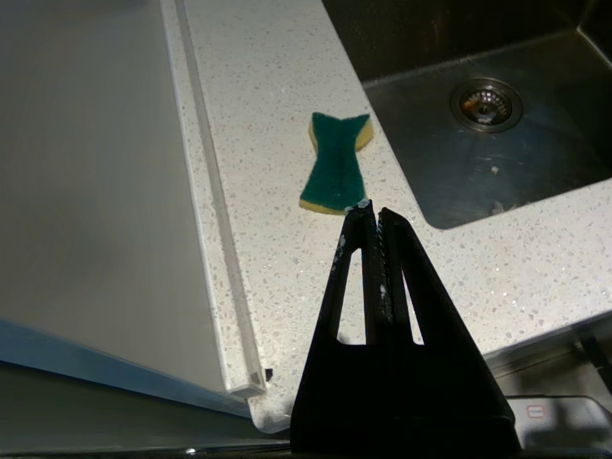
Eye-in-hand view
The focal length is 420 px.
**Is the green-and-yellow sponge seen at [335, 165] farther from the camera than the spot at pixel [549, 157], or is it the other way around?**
the spot at pixel [549, 157]

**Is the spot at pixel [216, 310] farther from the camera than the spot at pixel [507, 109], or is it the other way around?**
the spot at pixel [507, 109]

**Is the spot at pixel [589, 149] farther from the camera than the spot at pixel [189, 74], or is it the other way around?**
the spot at pixel [589, 149]

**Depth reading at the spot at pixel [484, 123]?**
632 mm

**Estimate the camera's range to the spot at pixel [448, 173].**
597 mm

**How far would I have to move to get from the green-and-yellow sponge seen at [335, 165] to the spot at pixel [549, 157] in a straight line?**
416 mm

